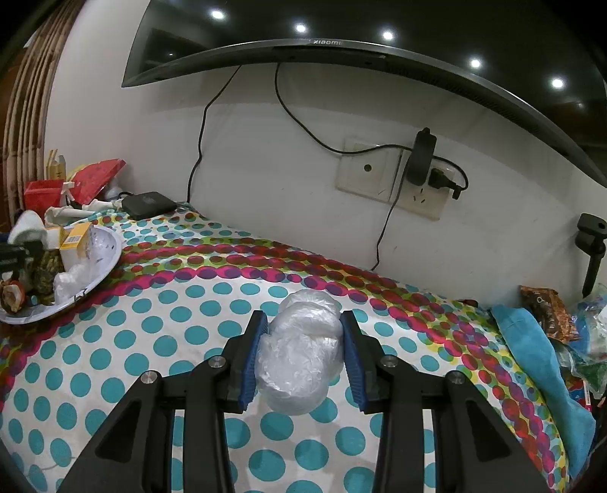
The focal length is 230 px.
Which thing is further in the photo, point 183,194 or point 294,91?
point 183,194

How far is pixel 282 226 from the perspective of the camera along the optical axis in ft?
1.34

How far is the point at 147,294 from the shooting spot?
0.23 metres

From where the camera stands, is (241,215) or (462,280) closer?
(462,280)

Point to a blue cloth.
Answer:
[531,349]

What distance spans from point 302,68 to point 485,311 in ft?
1.71

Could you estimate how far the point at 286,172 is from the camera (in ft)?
1.21

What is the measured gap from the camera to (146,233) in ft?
1.15

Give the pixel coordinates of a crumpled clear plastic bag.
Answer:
[300, 357]

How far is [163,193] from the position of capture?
48.5cm

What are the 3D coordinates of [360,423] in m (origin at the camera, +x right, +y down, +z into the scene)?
(0.046, 0.131, 0.146)

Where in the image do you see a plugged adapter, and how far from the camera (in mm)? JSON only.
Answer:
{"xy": [421, 163], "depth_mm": 253}

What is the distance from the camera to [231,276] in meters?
0.30

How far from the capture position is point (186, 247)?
337mm

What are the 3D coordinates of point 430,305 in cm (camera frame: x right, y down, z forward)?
(19.6, 7.3, 31.4)

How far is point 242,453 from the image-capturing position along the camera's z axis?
4.40 inches

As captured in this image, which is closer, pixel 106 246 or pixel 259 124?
pixel 106 246

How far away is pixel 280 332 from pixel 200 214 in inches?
17.12

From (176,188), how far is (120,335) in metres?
0.40

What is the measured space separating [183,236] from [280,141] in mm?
231
